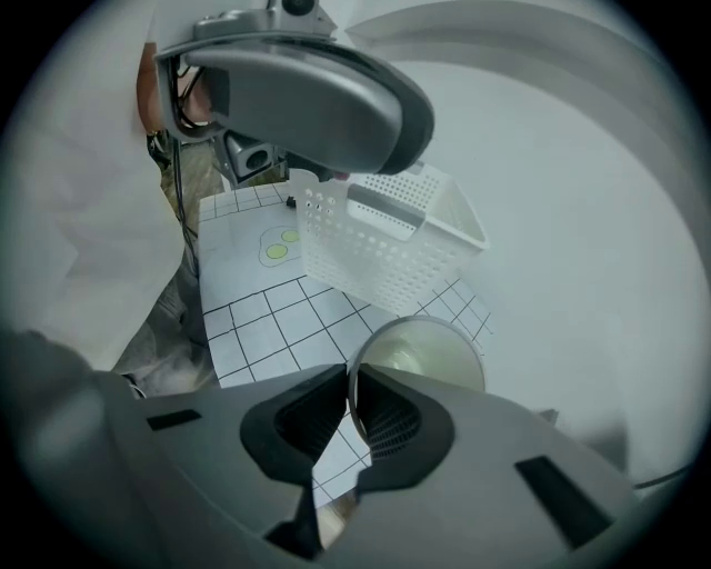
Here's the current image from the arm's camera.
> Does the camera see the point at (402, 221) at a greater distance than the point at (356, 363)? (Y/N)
Y
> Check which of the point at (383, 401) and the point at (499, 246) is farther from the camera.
the point at (499, 246)
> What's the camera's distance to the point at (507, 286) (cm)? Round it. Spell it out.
forty-one centimetres
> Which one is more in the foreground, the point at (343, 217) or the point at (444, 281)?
the point at (343, 217)
